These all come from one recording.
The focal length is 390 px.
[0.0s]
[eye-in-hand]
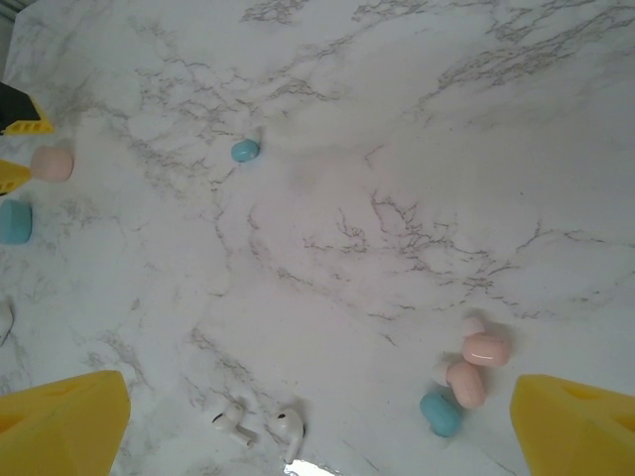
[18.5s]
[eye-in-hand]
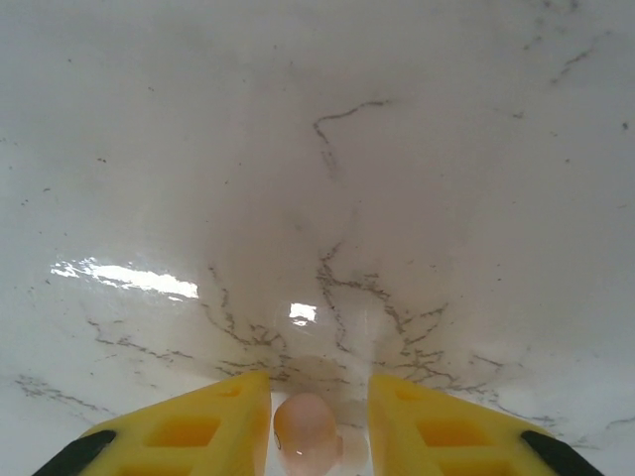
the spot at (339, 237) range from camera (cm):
7.8
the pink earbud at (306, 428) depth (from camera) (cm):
8.9
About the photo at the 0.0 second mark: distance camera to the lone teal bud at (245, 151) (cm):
29.3
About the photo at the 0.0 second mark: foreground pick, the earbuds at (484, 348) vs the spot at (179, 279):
earbuds at (484, 348)
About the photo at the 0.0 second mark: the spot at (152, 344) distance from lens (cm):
33.5
